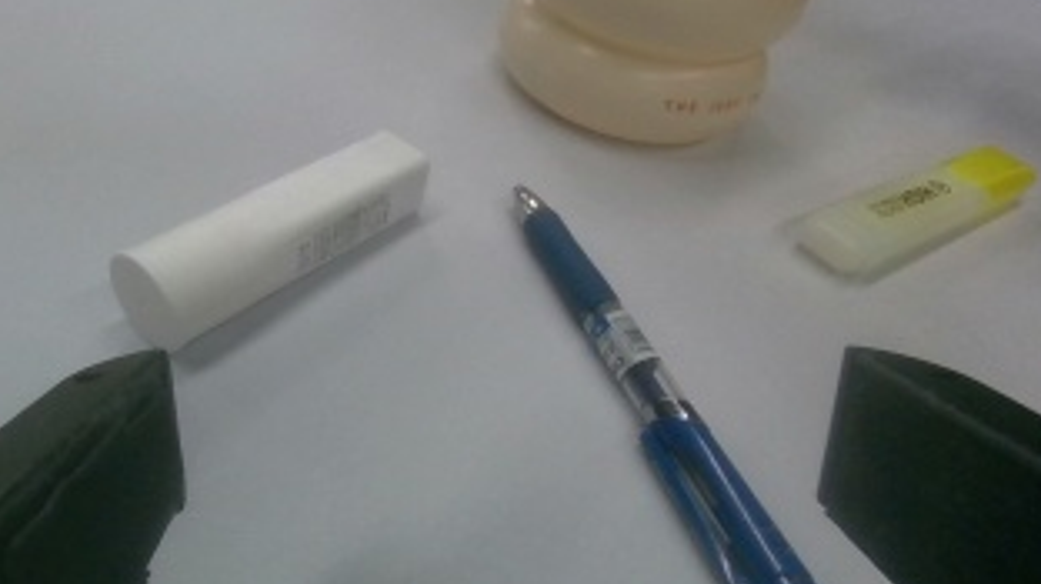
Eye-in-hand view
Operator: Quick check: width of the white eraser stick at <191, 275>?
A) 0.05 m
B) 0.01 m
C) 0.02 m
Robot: C
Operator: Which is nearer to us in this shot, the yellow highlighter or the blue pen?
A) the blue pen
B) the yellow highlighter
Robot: A
